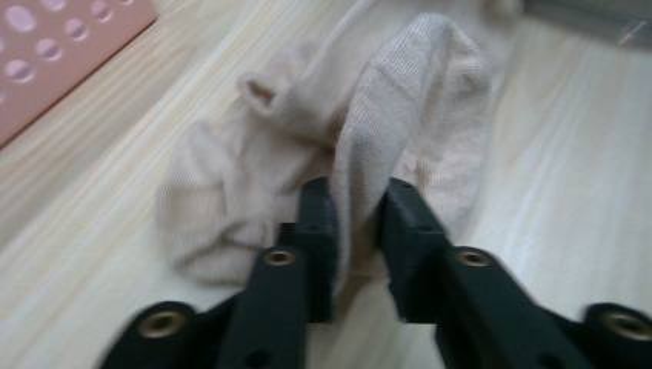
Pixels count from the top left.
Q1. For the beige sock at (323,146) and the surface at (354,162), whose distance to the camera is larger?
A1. The beige sock at (323,146).

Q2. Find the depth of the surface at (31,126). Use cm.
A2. 15.6 centimetres.

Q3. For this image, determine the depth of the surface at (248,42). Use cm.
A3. 18.0 centimetres.

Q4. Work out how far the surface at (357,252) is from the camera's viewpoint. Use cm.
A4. 9.7 centimetres.

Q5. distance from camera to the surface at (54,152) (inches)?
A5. 5.9 inches.

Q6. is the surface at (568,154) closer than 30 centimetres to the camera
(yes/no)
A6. Yes.

